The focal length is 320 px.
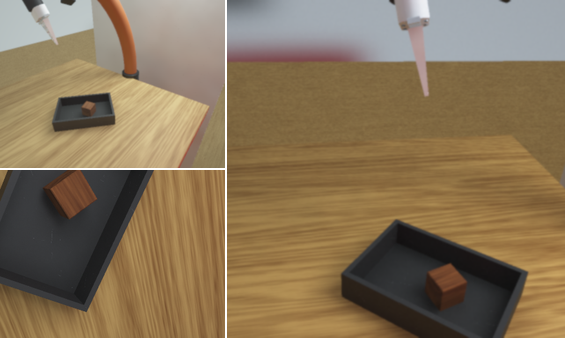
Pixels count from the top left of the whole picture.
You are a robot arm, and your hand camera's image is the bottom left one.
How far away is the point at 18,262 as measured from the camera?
13.91 inches

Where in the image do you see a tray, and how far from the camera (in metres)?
(36,225), 0.353 metres

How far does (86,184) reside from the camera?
32.9 centimetres

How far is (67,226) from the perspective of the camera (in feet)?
1.21

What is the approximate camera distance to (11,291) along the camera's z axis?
36.1 cm

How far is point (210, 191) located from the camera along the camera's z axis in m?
0.44

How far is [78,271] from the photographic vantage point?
15.24 inches

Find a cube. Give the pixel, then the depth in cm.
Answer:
[70,193], 32.4 cm

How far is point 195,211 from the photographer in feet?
1.45

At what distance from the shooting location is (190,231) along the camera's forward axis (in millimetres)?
446
